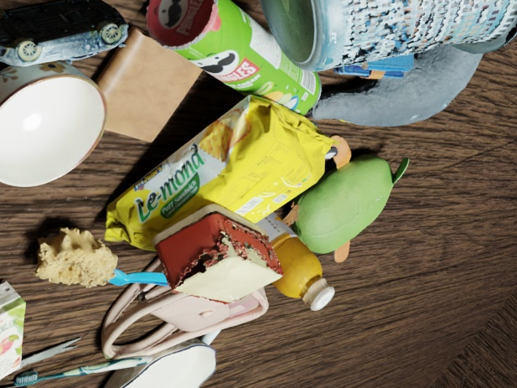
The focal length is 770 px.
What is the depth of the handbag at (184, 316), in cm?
105.5
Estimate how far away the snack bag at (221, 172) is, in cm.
86.1
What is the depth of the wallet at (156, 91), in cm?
74.6
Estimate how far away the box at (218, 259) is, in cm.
86.0
